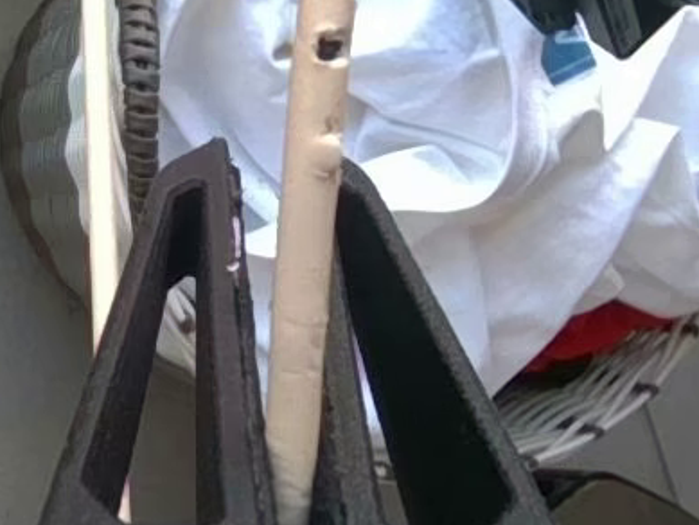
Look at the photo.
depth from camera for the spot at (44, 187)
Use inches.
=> 24.4
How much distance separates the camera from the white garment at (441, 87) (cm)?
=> 46.4
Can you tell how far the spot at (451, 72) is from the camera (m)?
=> 0.464
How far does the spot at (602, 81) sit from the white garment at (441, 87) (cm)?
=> 10.1
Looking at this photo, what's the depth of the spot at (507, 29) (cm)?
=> 47.5
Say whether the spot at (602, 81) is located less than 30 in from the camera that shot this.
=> yes
